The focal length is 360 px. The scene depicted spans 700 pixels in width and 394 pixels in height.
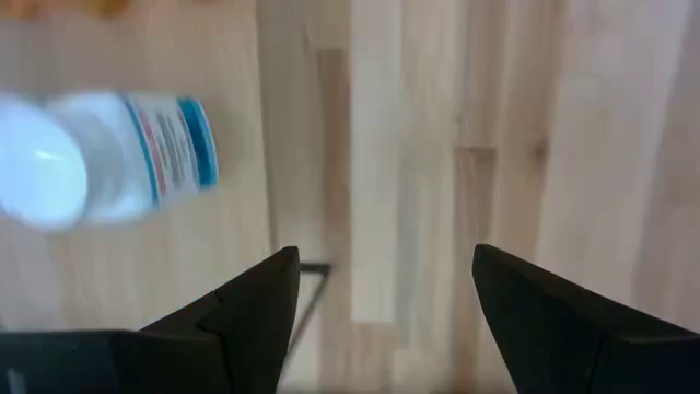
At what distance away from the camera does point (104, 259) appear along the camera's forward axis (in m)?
0.218

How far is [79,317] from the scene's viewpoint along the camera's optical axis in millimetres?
232

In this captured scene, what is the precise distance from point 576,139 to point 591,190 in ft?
0.158

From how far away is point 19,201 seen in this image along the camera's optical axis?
0.412 feet

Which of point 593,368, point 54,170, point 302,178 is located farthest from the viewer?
point 302,178

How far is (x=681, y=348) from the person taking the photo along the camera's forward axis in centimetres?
4.6

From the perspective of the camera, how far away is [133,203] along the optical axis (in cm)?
14.0

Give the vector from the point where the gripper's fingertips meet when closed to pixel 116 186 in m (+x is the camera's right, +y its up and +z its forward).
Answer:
(-0.098, 0.024, 0.020)

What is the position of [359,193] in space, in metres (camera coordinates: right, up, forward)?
(0.006, 0.007, 0.339)

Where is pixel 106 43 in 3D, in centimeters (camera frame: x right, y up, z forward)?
(-13.1, 8.3, 18.6)

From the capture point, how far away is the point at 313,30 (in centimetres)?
31.0

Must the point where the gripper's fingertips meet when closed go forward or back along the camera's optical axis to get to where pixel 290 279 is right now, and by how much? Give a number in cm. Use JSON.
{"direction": "back", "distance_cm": 1.7}

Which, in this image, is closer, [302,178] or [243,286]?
[243,286]

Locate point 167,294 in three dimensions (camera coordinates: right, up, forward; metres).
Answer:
(-0.115, -0.059, 0.218)

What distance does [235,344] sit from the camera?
0.062 meters

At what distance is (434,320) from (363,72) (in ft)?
0.821

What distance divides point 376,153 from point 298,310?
0.610 ft

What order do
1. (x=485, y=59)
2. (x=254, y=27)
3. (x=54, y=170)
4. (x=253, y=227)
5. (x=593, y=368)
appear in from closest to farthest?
(x=593, y=368) → (x=54, y=170) → (x=254, y=27) → (x=253, y=227) → (x=485, y=59)

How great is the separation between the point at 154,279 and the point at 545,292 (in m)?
0.219

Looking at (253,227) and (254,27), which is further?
(253,227)

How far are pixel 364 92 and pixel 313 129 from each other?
0.191 feet

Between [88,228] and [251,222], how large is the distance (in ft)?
0.347

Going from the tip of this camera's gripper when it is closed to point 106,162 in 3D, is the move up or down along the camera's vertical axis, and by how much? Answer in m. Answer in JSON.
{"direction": "up", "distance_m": 0.032}

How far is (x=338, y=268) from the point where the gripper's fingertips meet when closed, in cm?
25.7

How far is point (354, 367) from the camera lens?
0.385 meters

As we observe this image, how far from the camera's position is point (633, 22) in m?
0.277

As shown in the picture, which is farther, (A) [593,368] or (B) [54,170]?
(B) [54,170]
